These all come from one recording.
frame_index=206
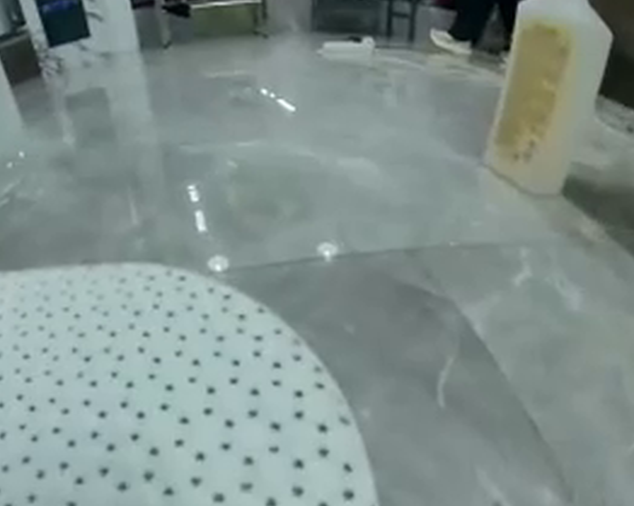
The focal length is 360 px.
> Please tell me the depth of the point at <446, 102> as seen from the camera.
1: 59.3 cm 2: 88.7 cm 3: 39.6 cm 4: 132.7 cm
2
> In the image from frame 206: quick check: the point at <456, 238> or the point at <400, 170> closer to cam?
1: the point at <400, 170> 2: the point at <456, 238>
2
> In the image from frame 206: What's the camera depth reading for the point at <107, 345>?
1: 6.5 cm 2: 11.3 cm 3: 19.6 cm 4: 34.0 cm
3
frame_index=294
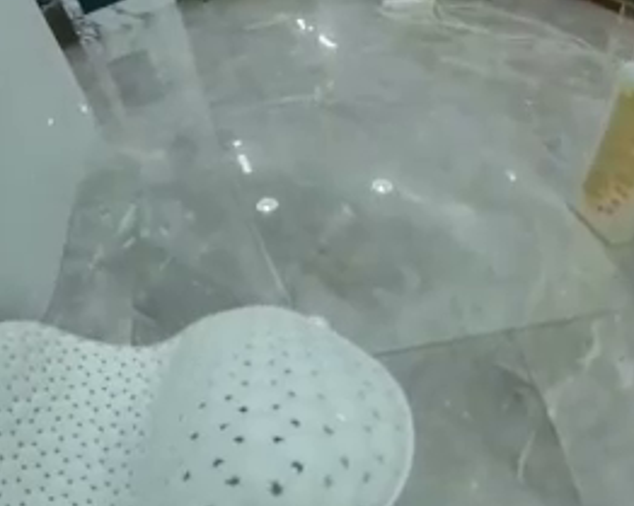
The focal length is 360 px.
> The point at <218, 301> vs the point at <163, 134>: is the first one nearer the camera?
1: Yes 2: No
1
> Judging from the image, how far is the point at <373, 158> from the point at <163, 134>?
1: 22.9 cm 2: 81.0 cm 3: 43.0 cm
3
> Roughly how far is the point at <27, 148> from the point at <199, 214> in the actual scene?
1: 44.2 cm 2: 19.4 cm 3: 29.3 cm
3
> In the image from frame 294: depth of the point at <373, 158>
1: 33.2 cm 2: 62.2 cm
2
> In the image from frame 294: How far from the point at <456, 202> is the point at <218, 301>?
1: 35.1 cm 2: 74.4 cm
1
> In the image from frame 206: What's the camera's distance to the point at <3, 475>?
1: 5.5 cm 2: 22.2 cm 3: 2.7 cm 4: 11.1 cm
4
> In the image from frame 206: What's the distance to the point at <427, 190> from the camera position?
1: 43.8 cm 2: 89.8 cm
1
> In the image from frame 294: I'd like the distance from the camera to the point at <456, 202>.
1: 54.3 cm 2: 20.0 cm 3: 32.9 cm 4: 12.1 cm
1
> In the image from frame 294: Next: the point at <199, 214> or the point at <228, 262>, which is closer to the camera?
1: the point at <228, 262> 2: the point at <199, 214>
1
